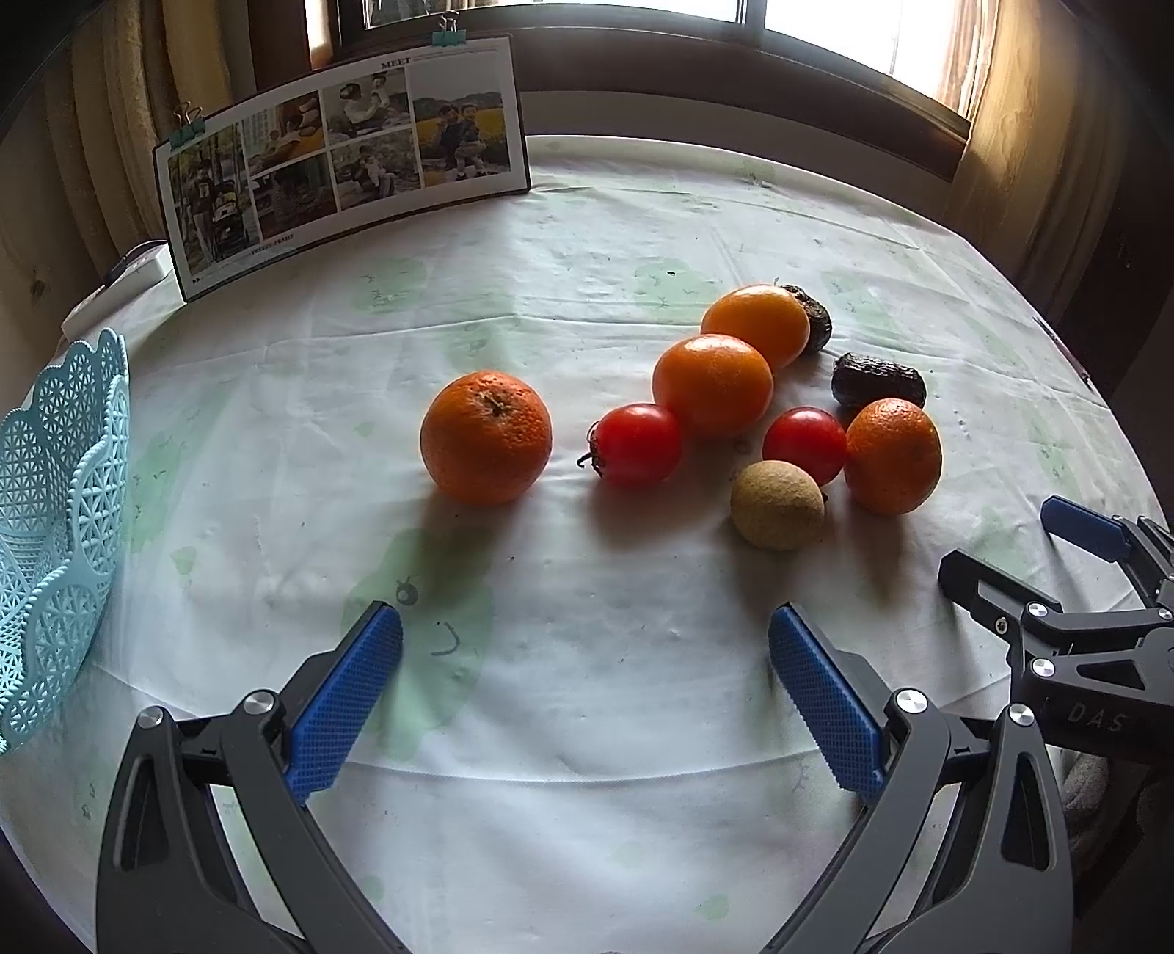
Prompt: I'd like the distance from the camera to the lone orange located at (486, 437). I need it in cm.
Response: Roughly 11.6 cm

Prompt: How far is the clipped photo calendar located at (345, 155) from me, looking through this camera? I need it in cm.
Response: Roughly 22.8 cm

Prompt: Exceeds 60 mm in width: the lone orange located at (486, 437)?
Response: No

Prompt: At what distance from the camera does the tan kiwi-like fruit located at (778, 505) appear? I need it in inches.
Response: Roughly 4.5 in

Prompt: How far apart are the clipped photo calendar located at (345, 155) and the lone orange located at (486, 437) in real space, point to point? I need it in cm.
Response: Roughly 29.0 cm

